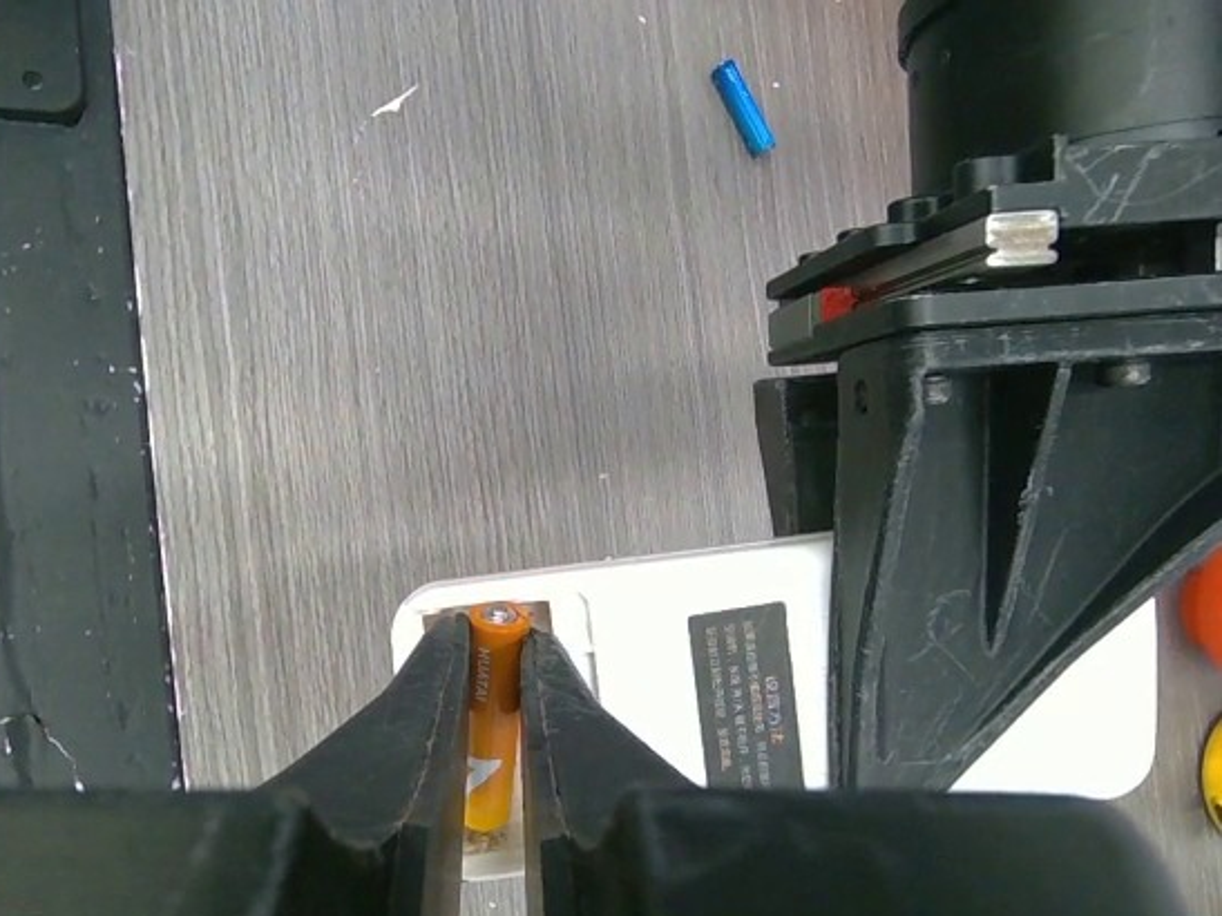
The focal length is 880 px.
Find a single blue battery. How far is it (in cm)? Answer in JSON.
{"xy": [745, 108], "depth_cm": 38.9}
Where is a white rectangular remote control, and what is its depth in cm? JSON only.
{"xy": [655, 673], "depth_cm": 14.8}
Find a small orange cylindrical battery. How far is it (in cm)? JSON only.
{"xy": [492, 749], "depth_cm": 14.4}
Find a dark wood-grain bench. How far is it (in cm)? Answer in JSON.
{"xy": [463, 336], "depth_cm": 34.5}
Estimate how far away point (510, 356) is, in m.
0.351
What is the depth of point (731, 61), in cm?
38.7
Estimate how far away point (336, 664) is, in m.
0.322
